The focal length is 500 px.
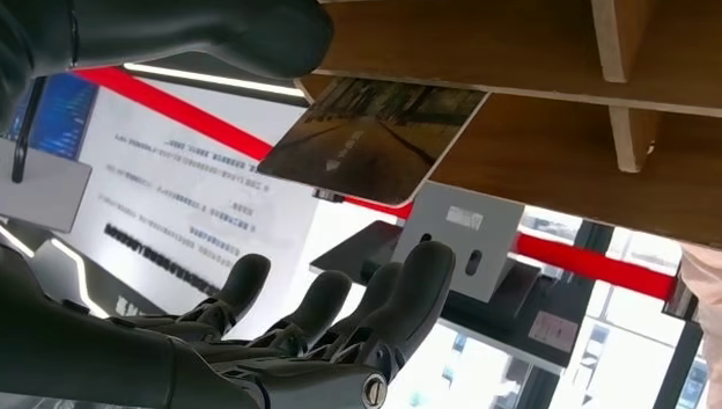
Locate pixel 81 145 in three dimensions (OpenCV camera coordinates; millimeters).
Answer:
(-2781, -587, 4824)

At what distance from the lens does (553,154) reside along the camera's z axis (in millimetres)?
132

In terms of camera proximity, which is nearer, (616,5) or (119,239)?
(616,5)

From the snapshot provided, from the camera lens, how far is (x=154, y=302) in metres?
3.840

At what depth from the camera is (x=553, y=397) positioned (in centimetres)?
334.8

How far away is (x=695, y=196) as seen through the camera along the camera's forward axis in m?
0.110

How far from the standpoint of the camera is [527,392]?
132.96 inches

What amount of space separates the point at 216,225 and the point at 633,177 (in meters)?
3.692

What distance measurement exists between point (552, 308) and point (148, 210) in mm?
3780

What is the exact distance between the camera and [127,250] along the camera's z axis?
4121 mm

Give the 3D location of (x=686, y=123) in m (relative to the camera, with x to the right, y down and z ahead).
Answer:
(0.073, -0.018, 0.117)

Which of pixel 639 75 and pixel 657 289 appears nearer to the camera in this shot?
pixel 639 75

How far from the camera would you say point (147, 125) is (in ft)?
14.194

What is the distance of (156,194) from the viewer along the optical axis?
4.056 m

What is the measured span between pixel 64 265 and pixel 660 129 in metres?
5.235

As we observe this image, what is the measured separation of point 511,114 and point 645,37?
0.149 feet

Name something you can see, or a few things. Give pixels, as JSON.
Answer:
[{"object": "dark card", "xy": [374, 133]}]

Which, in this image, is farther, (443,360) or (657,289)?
(443,360)
